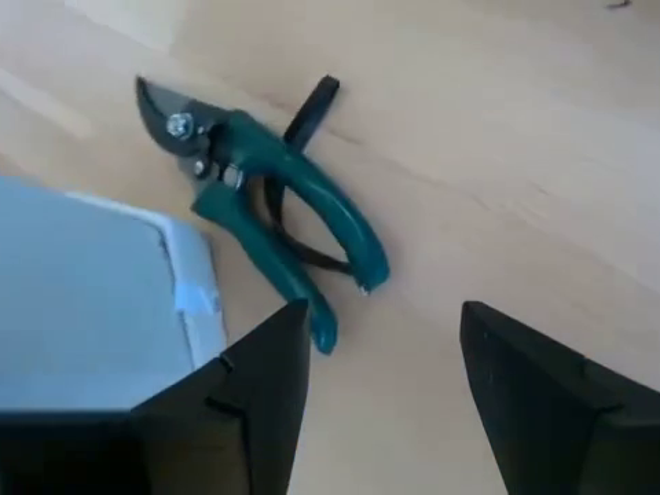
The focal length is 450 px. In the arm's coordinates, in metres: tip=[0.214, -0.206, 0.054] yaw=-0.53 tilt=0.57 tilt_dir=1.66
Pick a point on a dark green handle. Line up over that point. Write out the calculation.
Dark green handle: pixel (220, 205)
Where the gripper would land: (435, 309)
Gap right in the image ≈ -0.086 m
Gap up in the image ≈ 0.042 m
Image right, in the arm's axes = (cos(yaw), sin(yaw)) = (cos(-0.53), sin(-0.53)) = (0.863, -0.506)
Image up, in the arm's axes = (-sin(yaw), cos(yaw)) = (0.506, 0.863)
Move = gap right × image right + gap up × image up = -0.086 × (0.863, -0.506) + 0.042 × (0.506, 0.863) = (-0.053, 0.080) m
Target = tip + move = (0.214, -0.206) + (-0.053, 0.080) = (0.161, -0.126) m
Distance to move = √((-0.053)² + 0.080²) = 0.096 m
Already lined up (within 0.02 m)? 0.096 ≥ 0.02, so no
